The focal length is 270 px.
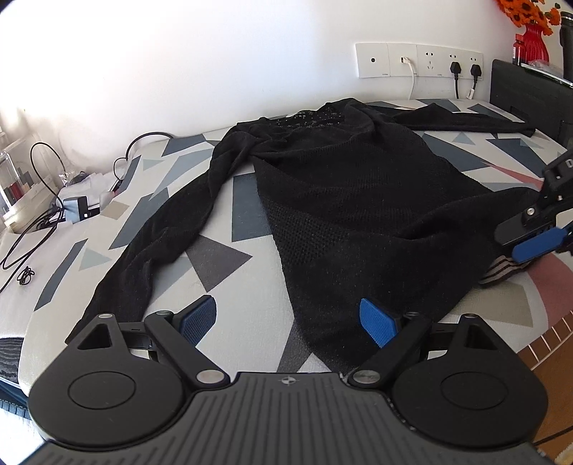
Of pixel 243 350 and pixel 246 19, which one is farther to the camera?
pixel 246 19

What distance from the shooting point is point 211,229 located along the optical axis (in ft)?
0.958

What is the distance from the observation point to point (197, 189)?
0.342 metres

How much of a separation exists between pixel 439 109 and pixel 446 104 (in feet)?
0.469

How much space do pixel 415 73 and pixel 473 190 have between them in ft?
1.569

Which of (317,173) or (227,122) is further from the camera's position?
(227,122)

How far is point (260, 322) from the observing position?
0.193 metres

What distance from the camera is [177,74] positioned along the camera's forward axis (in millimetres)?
492

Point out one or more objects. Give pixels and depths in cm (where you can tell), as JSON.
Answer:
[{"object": "wooden floor", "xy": [548, 354]}, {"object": "charger", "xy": [77, 211], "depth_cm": 42.4}, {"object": "black appliance", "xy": [530, 97]}, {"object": "tabletop", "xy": [229, 258], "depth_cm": 25.2}, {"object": "striped band", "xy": [501, 268]}]

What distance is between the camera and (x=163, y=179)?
442 millimetres

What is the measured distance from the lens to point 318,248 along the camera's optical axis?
22.2 cm

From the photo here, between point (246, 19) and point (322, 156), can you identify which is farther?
point (246, 19)

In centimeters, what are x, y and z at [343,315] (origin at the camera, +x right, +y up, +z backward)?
(3.9, -5.5, -17.5)

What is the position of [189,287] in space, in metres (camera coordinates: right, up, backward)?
(-0.090, -0.048, -0.231)

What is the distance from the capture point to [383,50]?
498 mm

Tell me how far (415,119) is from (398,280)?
37.9 centimetres

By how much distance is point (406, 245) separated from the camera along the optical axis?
19.7cm

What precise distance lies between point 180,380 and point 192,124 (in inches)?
24.97
